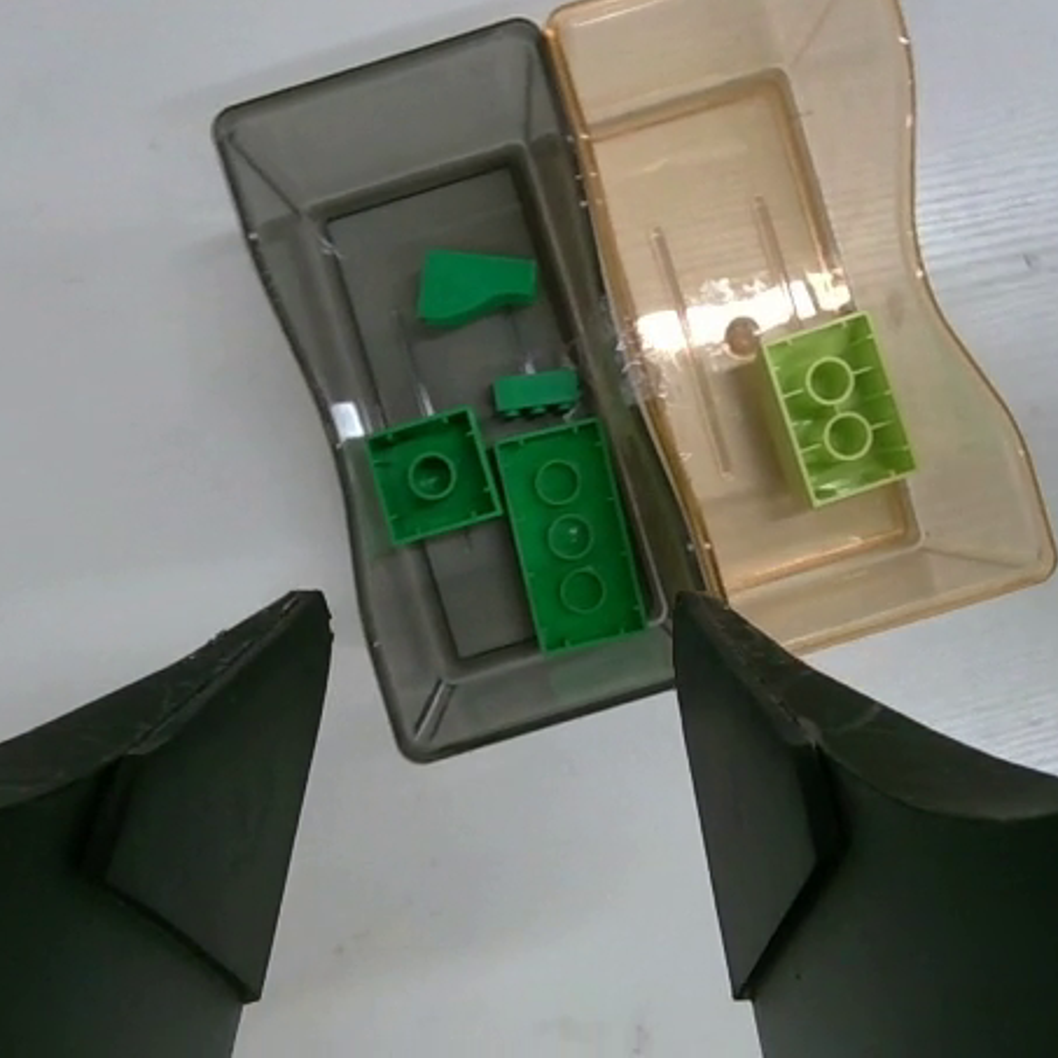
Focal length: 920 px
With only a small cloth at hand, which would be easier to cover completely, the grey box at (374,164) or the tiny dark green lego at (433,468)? The tiny dark green lego.
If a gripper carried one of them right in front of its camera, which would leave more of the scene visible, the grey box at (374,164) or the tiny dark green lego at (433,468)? The tiny dark green lego.
